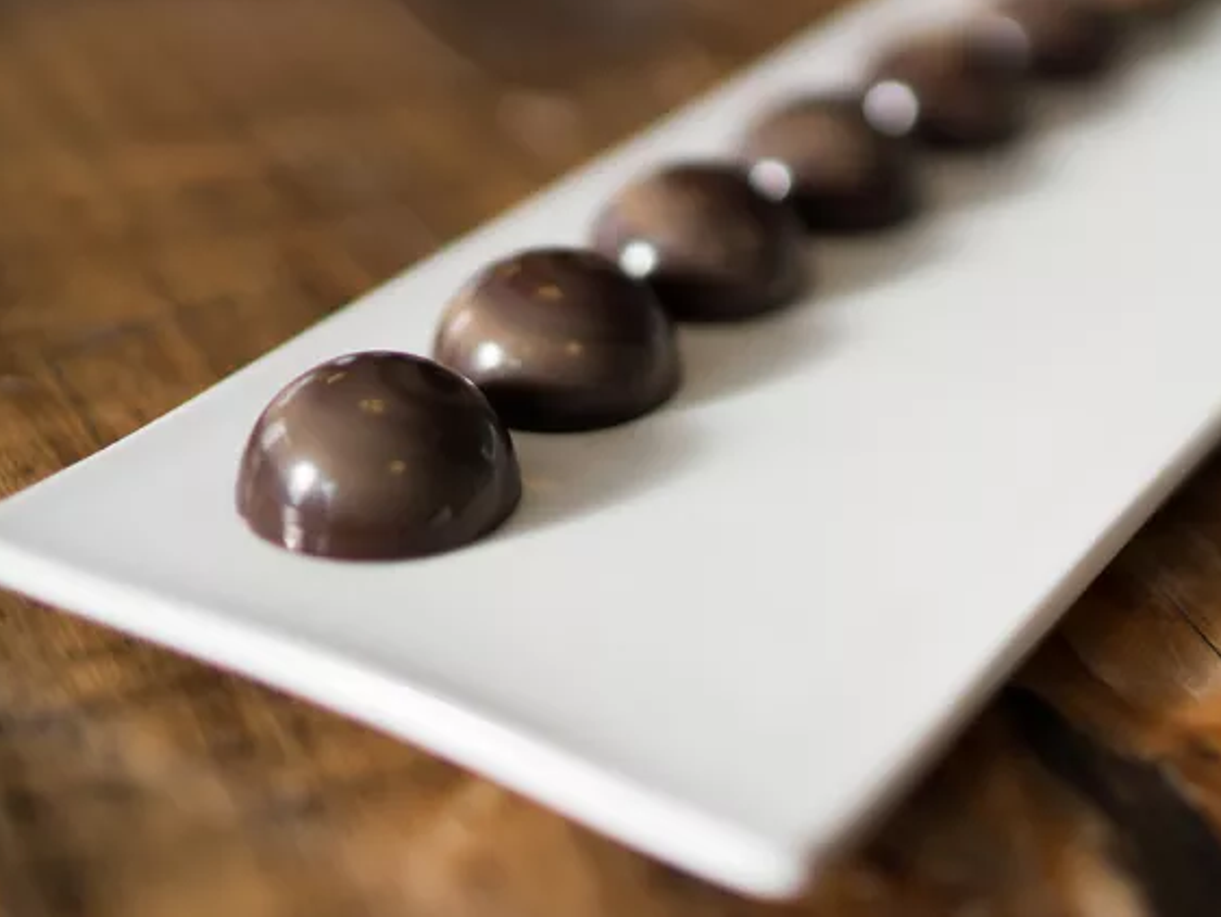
Can I get the width of the dome-shaped chocolate seen at (376, 461)? approximately 0.028 m
Looking at this photo, what's the depth of the dome-shaped chocolate seen at (376, 461)? approximately 0.282 m
